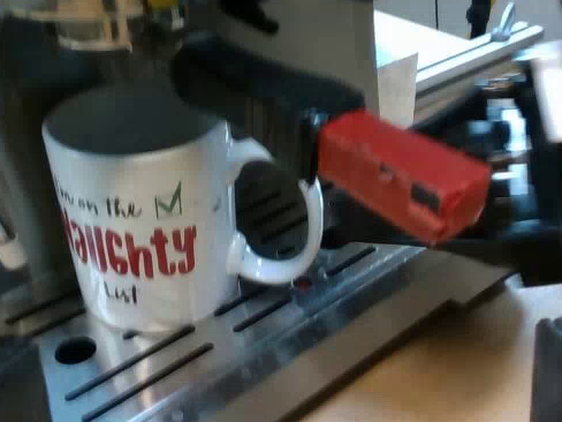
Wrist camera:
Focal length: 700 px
(1) Guess how far the drip tray at column 182, row 375 is from the lens. Tell me briefly.
Solution: In camera coordinates, the drip tray at column 182, row 375 has a depth of 12.3 in.
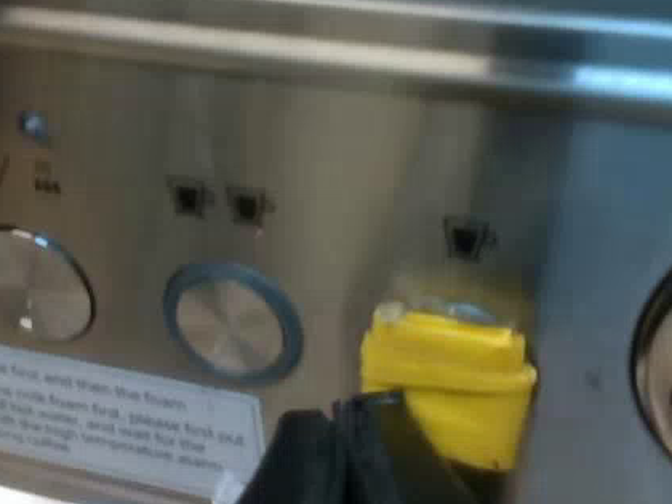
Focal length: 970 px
(2) Guess how far point column 501, row 432 is from the lens. Tell me briefly.
Solution: In camera coordinates, point column 501, row 432 has a depth of 5.0 in.
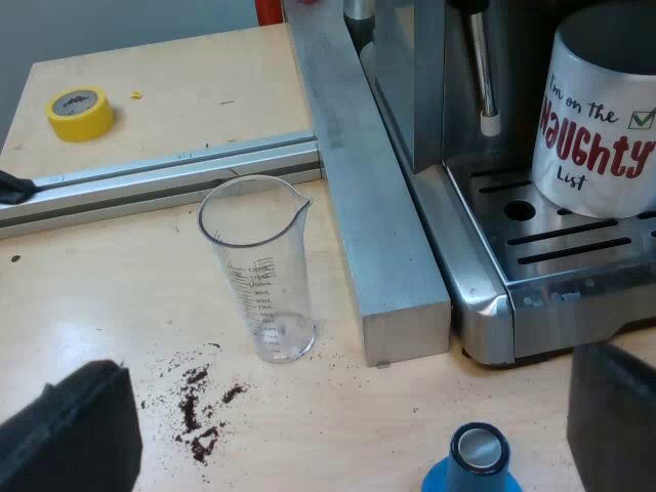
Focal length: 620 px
(3) Guess how far the steam wand at column 484, row 77 is from the lens. Tell me briefly.
Solution: In camera coordinates, the steam wand at column 484, row 77 has a depth of 14.5 in.
